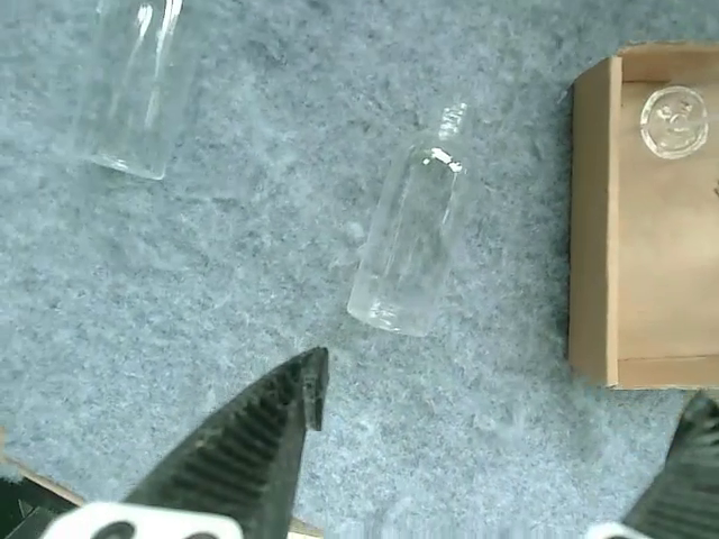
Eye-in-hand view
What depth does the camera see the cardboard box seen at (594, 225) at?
about 239 mm
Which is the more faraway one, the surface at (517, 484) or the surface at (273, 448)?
the surface at (517, 484)
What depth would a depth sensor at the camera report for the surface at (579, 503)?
about 281 mm
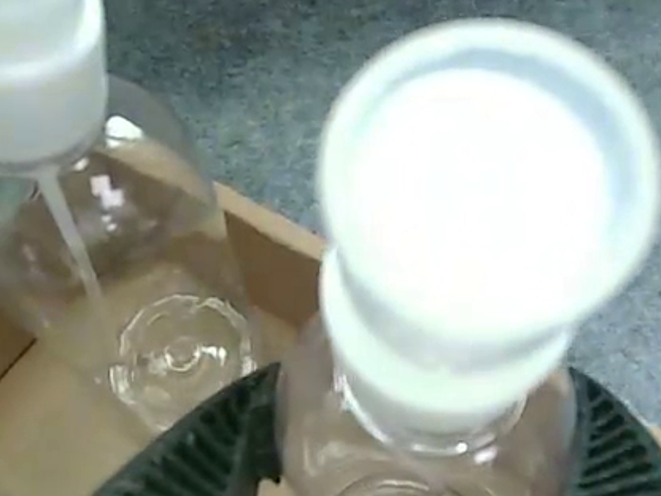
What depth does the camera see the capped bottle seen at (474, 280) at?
about 56 mm
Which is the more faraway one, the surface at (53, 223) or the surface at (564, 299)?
the surface at (53, 223)
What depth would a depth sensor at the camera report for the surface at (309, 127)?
about 228 mm
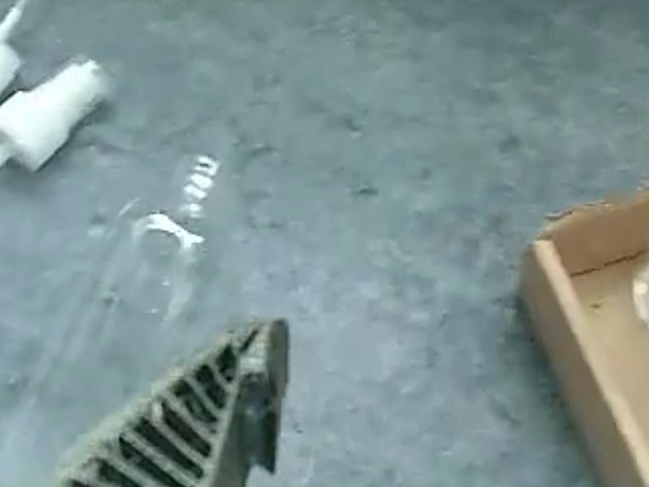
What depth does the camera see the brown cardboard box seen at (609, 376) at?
about 246 mm
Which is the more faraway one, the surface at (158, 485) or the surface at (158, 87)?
the surface at (158, 87)
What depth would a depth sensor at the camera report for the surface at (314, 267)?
about 306 mm
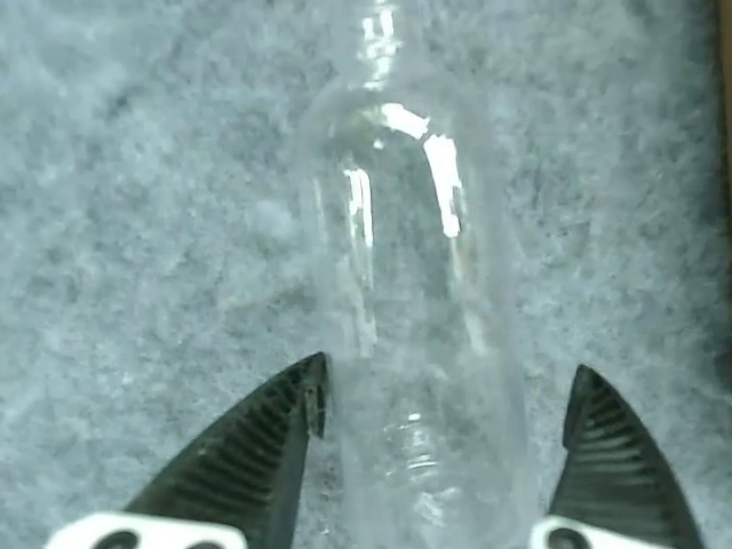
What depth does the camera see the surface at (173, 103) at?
about 123 mm
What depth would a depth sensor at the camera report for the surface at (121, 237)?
about 125 mm
